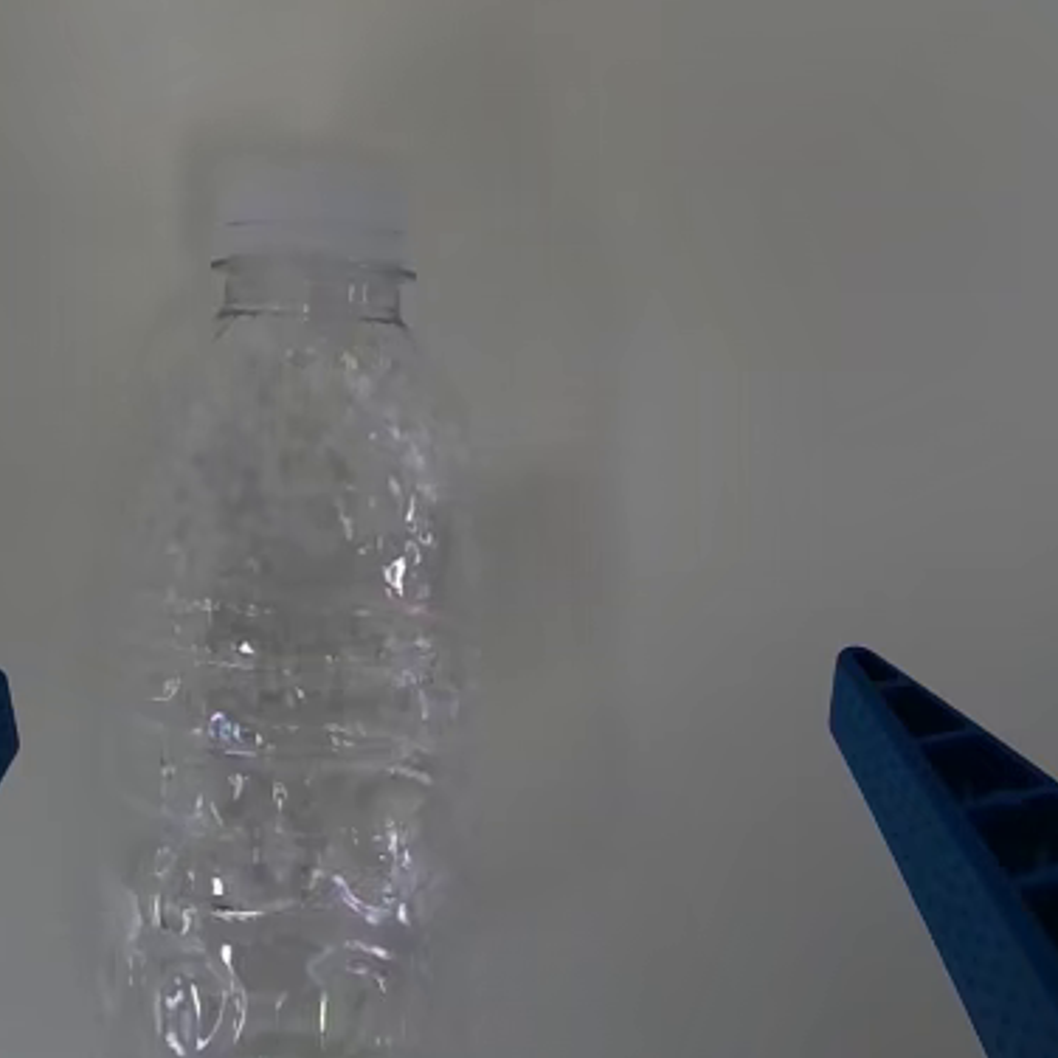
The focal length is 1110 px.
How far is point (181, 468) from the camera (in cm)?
20.7
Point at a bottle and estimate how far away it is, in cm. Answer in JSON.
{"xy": [344, 744], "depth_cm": 20.4}
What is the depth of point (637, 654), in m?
0.215
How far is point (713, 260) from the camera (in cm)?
21.9
